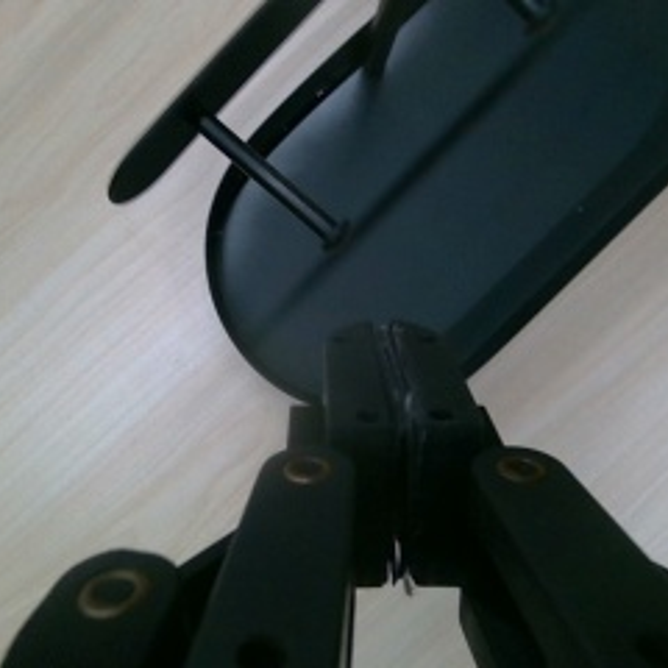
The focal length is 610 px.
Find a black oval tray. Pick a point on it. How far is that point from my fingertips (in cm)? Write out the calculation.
Where the fingertips would meet: pixel (374, 374), depth ~ 11.4 cm
Black oval tray: pixel (510, 179), depth ~ 30.8 cm
Forward = object depth - fingertip depth = 30.8 - 11.4 = 19.4 cm
Right of the fingertips ~ 8.6 cm
Down from the fingertips ~ -8.7 cm
Distance = sqrt(forward**2 + right**2 + down**2) = sqrt(19.4**2 + 8.6**2 + (-8.7)**2) = 22.9 cm
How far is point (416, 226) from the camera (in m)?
0.308
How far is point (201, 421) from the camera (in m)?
0.310
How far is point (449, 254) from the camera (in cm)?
30.9
